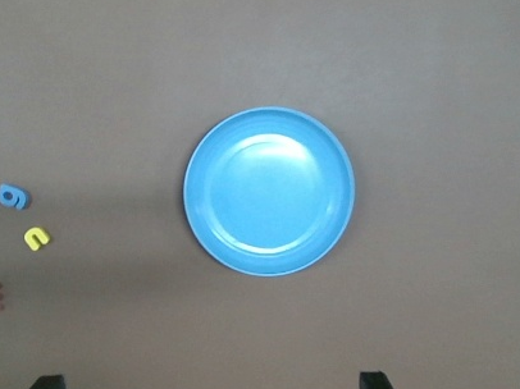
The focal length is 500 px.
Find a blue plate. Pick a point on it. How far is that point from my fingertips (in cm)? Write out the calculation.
Where the fingertips would meet: pixel (214, 380), depth ≈ 16.4 cm
Blue plate: pixel (268, 178), depth ≈ 59.1 cm
Forward = object depth − fingertip depth = 59.1 − 16.4 = 42.7 cm
Right of the fingertips ≈ 3.6 cm
Down from the fingertips ≈ -8.6 cm
Distance = √(forward² + right² + down²) = √(42.7² + 3.6² + (-8.6)²) = 43.7 cm
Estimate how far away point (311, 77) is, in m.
0.58
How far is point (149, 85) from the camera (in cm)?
57.7
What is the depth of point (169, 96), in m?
0.58
